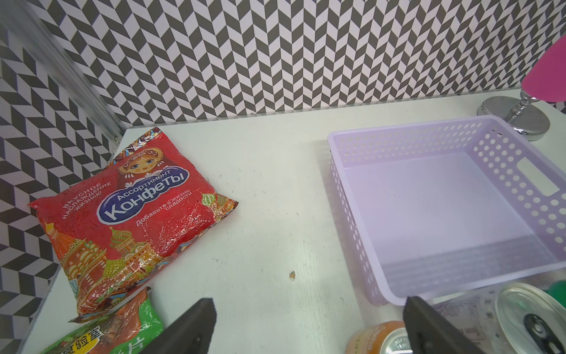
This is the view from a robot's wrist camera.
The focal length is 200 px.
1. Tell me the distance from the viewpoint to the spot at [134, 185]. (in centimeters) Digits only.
33.0
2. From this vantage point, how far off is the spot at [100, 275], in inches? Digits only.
10.1
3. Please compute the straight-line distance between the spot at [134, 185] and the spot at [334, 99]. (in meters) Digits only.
0.483
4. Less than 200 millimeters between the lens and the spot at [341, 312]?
No
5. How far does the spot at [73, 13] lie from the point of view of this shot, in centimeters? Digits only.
33.7
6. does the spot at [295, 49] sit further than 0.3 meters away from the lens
Yes
